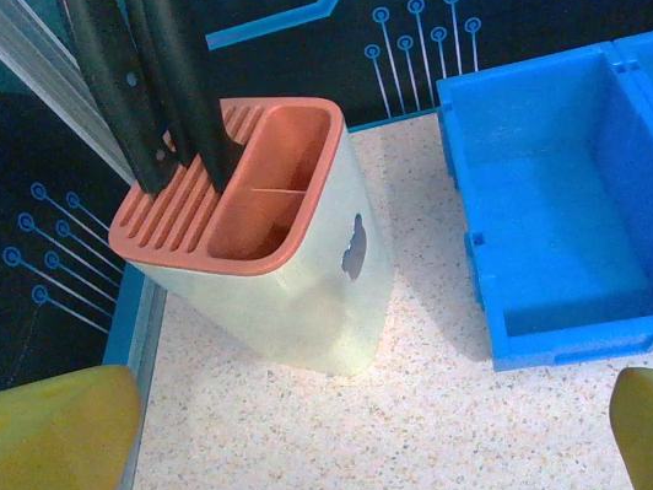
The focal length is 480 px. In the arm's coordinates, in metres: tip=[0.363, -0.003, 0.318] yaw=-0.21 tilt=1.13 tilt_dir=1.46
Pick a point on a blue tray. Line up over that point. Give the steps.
Blue tray: at (605, 243)
Going straight down, the gripper lands: below the picture
Error right in the picture ≈ 0.147 m
Error up in the picture ≈ 0.208 m
Picture right, in the arm's axes = (cos(yaw), sin(yaw)) = (cos(-0.21), sin(-0.21)) = (0.978, -0.208)
Picture up, in the arm's axes = (-sin(yaw), cos(yaw)) = (0.208, 0.978)
Move = error right * picture right + error up * picture up = 0.147 * (0.978, -0.208) + 0.208 * (0.208, 0.978) = (0.187, 0.173) m
New position = tip + move = (0.363, -0.003) + (0.187, 0.173) = (0.550, 0.170) m
Distance to move = sqrt(0.187^2 + 0.173^2) = 0.255 m
Lined up already (within 0.02 m)? 0.255 >= 0.02, so no
